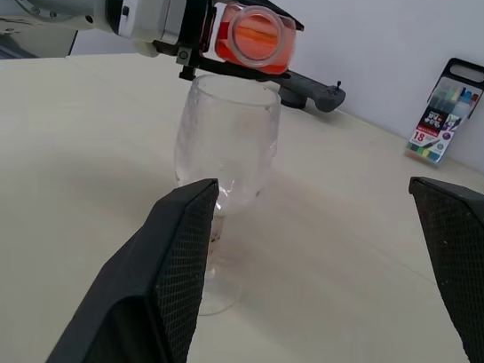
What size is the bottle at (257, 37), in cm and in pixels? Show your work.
Physical span ≈ 5.5 cm
Opposite edges: (220, 26), (293, 48)
Span in the image = √((293 - 220)² + (48 - 26)²) = 76 px
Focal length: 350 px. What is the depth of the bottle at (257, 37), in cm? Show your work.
Distance = focal length × physical span / span in the image = 350 × 5.5 / 76 = 25.3 cm
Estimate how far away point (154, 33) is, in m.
0.214
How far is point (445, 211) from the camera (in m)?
0.084
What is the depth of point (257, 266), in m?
0.321
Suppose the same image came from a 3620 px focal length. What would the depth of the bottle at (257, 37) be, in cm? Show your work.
Distance = focal length × physical span / span in the image = 3620 × 5.5 / 76 = 262.0 cm
